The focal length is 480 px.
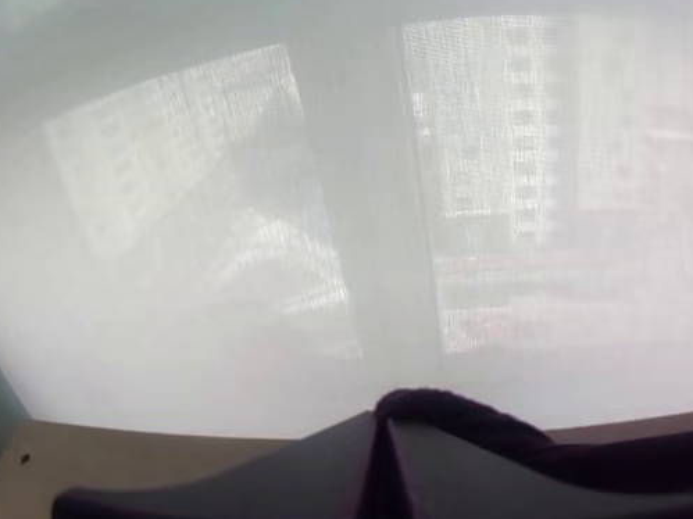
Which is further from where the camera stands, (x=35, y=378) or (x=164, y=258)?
(x=35, y=378)

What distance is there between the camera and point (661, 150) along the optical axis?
311mm

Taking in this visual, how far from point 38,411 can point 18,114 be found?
1.514ft

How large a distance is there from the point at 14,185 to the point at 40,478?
34.1cm

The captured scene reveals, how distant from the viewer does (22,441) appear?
20.6 centimetres

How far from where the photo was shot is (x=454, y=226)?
37.0cm

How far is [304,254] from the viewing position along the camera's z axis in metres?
0.399

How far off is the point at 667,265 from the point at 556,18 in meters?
0.232

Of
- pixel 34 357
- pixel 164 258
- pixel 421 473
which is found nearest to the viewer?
pixel 421 473

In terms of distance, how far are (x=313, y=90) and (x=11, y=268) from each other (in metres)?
0.400

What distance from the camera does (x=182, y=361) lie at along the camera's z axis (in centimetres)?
48.2

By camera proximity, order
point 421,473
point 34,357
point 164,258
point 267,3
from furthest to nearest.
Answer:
1. point 34,357
2. point 164,258
3. point 267,3
4. point 421,473

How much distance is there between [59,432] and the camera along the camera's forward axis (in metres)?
0.208

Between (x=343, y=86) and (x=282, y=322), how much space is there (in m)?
0.219

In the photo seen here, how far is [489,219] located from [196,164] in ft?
0.783

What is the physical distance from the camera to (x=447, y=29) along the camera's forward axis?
0.300 meters

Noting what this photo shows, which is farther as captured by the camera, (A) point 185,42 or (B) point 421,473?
(A) point 185,42

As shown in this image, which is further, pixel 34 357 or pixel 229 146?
pixel 34 357

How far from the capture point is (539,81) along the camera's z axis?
30.7cm

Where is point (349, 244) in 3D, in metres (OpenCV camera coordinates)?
(0.002, -0.012, 0.390)

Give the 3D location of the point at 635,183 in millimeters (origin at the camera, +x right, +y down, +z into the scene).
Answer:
(226, -65, 327)

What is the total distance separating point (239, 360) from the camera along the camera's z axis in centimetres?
46.9

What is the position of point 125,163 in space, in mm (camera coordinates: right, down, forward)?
(-191, -86, 379)
